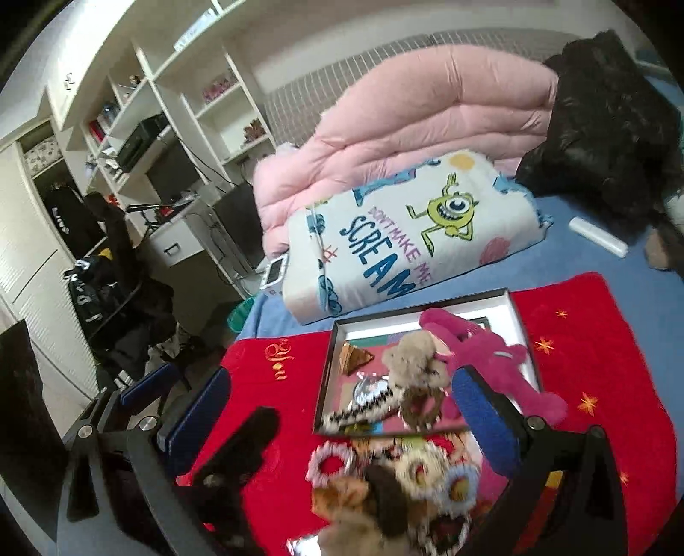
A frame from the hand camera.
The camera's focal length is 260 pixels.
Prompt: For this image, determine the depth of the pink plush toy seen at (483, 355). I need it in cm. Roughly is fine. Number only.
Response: 28

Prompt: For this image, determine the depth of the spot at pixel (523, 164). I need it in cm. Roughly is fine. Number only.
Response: 51

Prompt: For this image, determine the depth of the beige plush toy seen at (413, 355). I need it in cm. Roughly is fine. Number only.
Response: 33

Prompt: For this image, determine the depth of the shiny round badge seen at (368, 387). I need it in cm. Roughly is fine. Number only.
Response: 38

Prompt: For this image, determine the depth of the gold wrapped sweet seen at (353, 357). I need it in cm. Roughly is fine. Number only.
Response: 41

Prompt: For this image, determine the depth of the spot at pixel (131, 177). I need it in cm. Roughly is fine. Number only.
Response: 113

